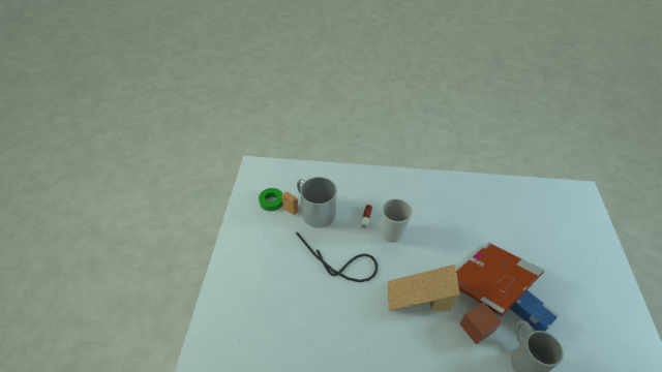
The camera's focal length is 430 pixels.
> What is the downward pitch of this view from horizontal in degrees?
49°
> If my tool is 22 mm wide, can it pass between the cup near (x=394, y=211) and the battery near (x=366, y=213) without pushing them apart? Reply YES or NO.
YES
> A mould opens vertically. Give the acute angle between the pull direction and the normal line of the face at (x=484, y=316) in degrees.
0°
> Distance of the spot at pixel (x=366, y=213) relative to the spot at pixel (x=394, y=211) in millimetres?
79 mm
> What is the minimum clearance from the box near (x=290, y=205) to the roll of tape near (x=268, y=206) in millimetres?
9 mm
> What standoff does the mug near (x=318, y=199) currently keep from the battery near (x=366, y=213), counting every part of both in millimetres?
66 mm
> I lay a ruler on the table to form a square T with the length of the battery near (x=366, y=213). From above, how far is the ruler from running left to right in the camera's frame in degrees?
15°
